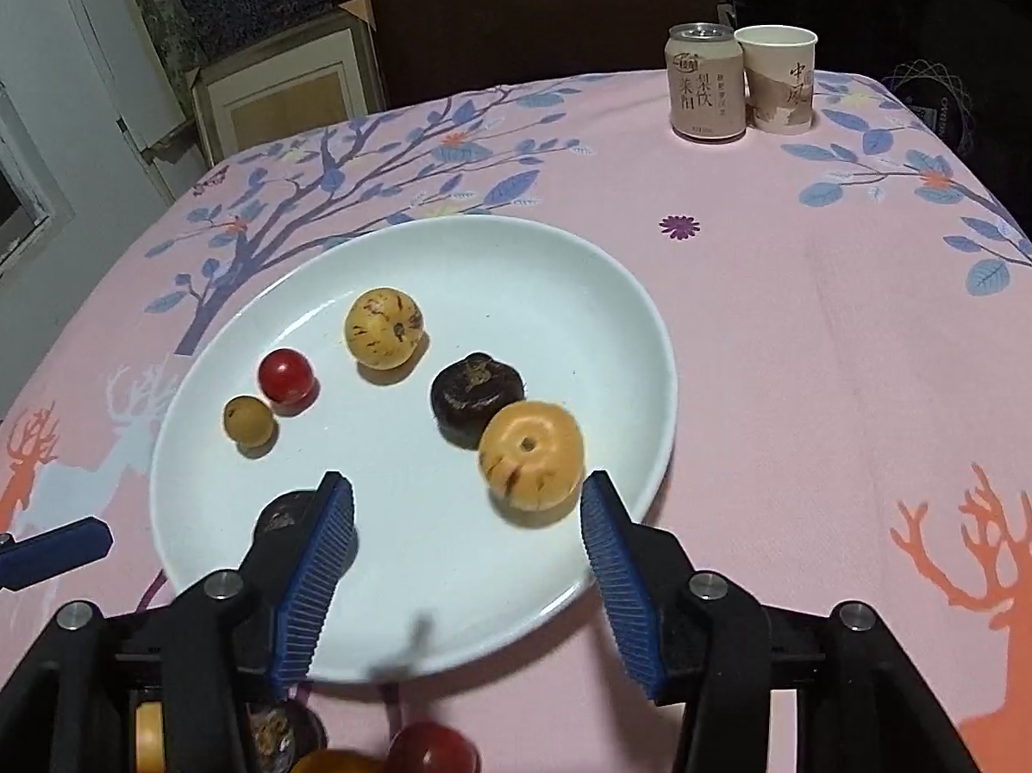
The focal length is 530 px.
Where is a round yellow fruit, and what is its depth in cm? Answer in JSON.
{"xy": [386, 332], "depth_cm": 25.6}
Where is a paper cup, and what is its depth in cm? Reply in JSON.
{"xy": [778, 55], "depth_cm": 30.9}
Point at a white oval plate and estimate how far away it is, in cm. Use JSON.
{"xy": [444, 581], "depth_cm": 19.1}
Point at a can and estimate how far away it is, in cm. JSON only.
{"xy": [703, 55], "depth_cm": 32.6}
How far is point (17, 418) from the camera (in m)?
0.352
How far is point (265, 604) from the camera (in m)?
0.073
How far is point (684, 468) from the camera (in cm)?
20.4
